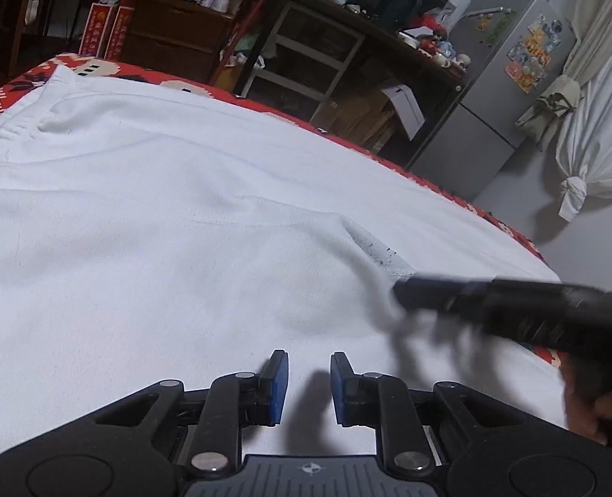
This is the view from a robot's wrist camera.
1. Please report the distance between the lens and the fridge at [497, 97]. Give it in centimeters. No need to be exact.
142
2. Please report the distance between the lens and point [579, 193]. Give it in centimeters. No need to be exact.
119
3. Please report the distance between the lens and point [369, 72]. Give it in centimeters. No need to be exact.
164
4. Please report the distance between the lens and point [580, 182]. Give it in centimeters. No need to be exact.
118
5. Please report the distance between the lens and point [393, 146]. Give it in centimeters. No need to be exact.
178
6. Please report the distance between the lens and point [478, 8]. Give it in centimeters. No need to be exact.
145
